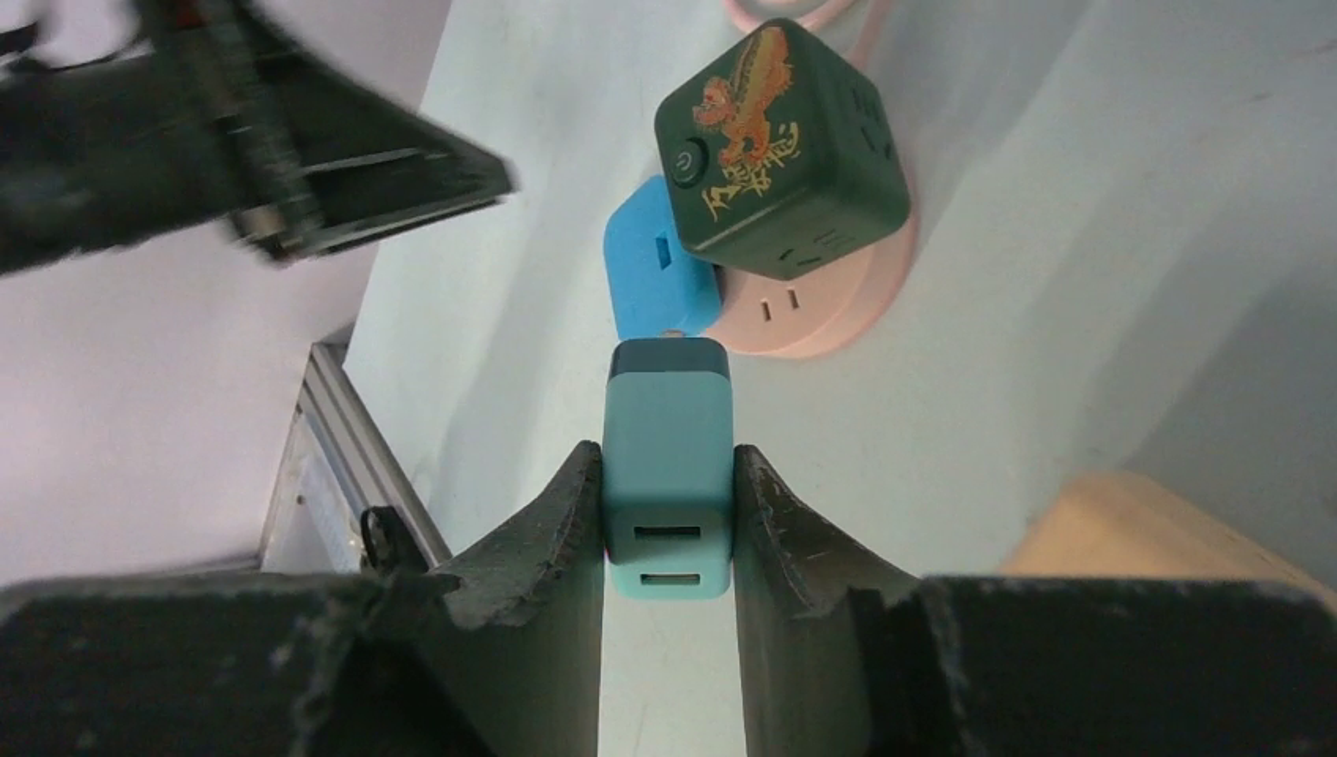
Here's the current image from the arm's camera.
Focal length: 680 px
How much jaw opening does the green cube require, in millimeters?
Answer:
71 mm
